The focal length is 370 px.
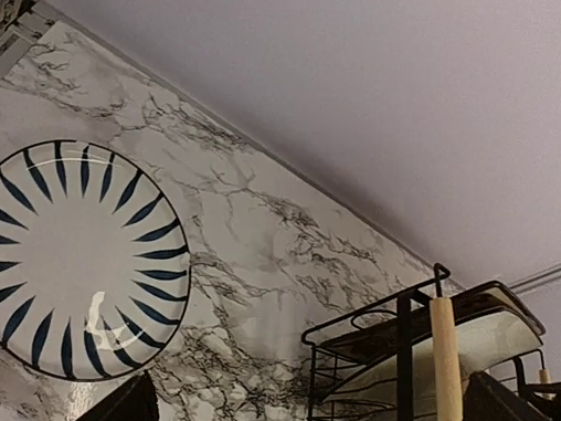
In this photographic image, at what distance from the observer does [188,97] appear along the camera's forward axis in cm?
45.0

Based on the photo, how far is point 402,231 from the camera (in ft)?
2.262

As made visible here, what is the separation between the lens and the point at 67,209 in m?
0.289

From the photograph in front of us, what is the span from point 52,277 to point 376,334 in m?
0.301

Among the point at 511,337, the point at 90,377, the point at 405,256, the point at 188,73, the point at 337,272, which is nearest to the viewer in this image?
the point at 90,377

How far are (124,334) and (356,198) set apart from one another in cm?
43.8

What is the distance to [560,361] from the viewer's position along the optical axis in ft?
2.296

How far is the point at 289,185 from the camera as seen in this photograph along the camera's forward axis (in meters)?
0.525

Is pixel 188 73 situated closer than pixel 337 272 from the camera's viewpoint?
Yes

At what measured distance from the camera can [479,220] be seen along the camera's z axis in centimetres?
64.6

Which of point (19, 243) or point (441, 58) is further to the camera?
point (441, 58)

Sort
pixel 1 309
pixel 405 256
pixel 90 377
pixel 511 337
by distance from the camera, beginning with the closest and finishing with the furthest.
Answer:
pixel 1 309 < pixel 90 377 < pixel 511 337 < pixel 405 256

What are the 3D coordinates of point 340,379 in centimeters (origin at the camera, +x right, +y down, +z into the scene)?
(7.2, 21.0, 42.7)

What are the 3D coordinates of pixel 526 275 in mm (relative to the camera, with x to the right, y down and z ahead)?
(653, 177, 835)

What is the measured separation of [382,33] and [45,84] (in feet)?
1.195

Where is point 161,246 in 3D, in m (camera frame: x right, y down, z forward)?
(-0.109, 0.033, 0.331)

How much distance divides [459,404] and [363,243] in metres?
0.392

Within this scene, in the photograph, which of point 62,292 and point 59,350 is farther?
point 62,292

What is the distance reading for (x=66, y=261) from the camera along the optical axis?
27.4cm

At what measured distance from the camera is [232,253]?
0.404m

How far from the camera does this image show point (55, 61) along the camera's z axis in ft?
1.073

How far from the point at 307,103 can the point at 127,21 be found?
0.249 metres

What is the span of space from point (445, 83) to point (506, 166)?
20.8cm
